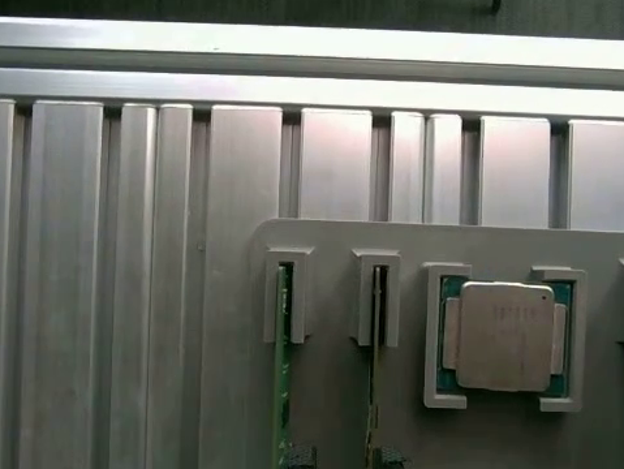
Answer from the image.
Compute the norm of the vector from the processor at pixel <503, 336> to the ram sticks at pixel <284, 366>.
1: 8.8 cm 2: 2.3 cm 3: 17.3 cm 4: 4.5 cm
1: 8.8 cm
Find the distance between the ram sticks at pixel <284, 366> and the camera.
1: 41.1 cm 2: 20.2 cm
2: 20.2 cm
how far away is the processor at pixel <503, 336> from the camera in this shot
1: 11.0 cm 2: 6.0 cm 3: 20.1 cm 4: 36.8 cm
3: 20.1 cm
